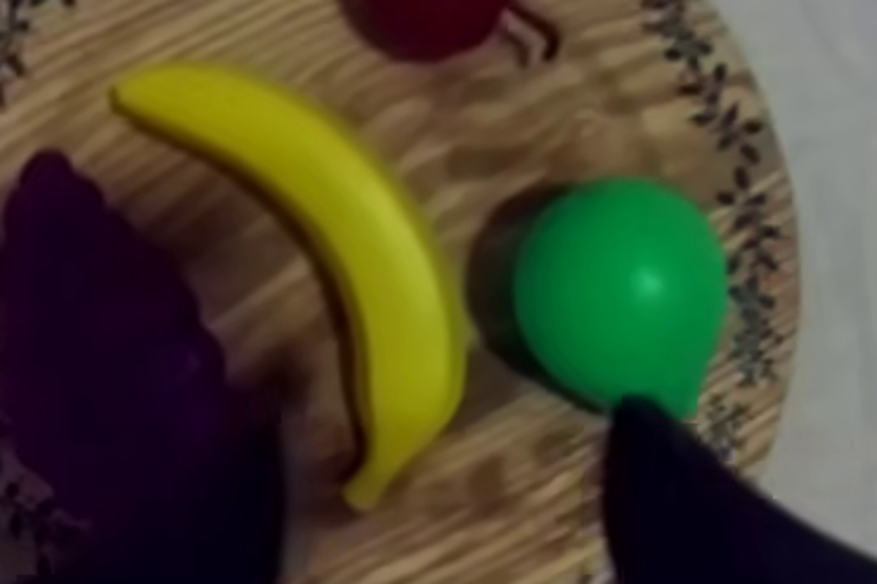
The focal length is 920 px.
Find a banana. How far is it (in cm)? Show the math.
Position in the image: (230, 114)
Edges: (216, 68), (433, 439)
Span in the image = sqrt((433 - 216)**2 + (439 - 68)**2) = 430 px
Physical span ~ 13.3 cm
Depth = focal length * physical span / span in the image = 920 * 13.3 / 430 = 28.5 cm
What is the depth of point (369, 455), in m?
0.288
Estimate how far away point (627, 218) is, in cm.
26.8
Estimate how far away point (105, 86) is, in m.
0.287
